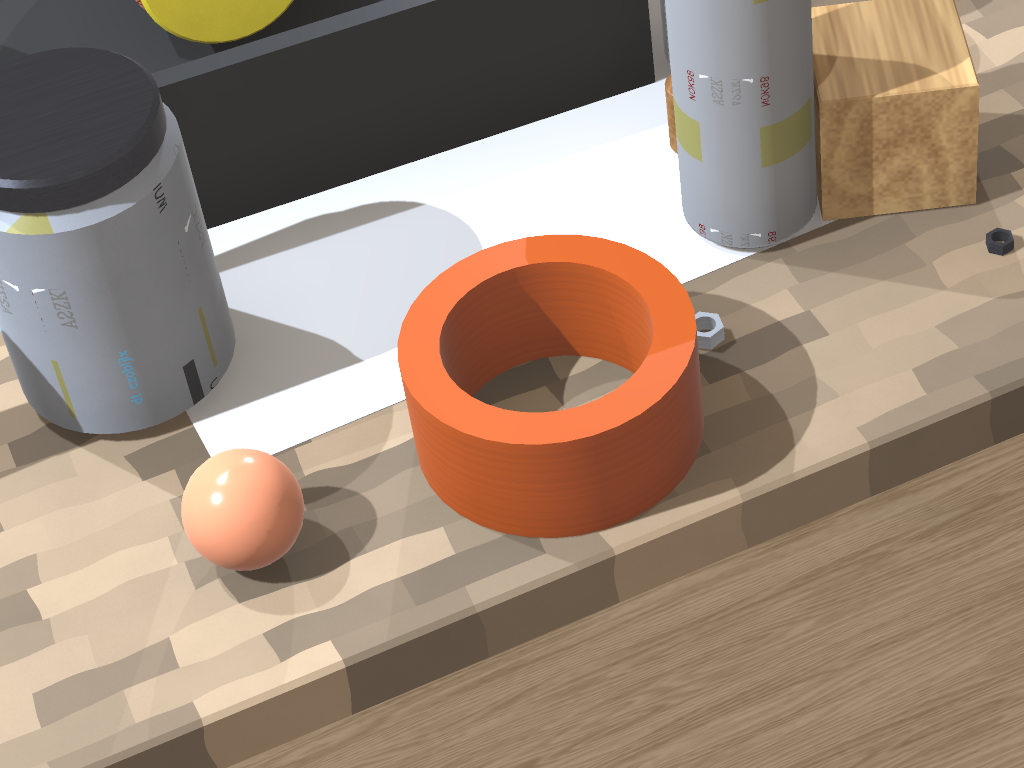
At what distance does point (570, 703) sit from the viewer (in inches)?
61.23

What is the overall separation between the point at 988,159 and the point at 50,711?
1.396 ft

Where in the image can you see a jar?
(103, 247)

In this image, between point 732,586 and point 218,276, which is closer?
point 218,276

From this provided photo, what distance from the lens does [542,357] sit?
2.922 ft

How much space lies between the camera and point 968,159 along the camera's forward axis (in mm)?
907

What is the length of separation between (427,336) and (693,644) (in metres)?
0.78

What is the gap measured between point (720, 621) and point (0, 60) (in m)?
0.71

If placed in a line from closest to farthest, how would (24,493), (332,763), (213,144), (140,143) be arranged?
(140,143) → (24,493) → (213,144) → (332,763)

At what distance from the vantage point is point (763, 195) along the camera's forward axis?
896 mm

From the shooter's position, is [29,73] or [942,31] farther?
[942,31]

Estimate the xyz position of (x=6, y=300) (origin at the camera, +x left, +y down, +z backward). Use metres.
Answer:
(0.181, -0.030, -0.844)

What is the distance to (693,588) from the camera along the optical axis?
1612mm

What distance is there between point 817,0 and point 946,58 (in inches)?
5.71

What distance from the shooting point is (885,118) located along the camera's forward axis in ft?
2.92

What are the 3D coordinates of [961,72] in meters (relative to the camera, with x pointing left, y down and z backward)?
(-0.169, -0.117, -0.887)

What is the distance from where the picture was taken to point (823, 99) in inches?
34.85

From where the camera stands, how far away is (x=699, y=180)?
901 millimetres
